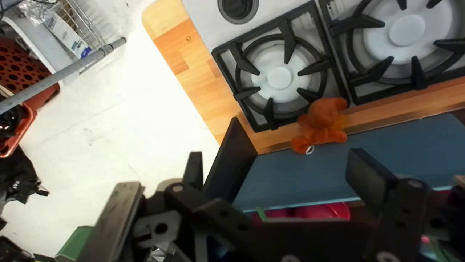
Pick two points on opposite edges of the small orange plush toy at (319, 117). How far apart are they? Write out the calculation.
True size ≈ 5.4 cm
Opposite edges: (319, 99), (319, 144)
Apparent size = 144 − 99 = 45 px
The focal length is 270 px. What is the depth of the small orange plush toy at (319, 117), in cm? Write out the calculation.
Depth = focal length × true size / apparent size = 270 × 5.4 / 45 = 32.4 cm
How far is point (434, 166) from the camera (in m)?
0.234
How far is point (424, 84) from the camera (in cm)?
28.7
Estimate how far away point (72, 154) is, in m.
1.624
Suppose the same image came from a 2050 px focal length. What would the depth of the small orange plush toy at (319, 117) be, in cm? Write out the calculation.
Depth = focal length × true size / apparent size = 2050 × 5.4 / 45 = 246.0 cm
